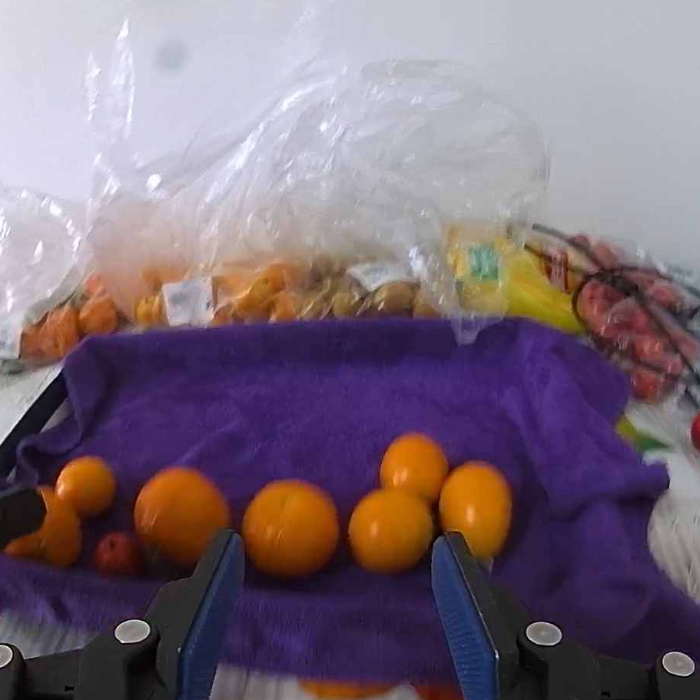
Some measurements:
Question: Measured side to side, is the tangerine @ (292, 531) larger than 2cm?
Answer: yes

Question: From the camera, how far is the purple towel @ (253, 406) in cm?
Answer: Depth: 29.5cm.

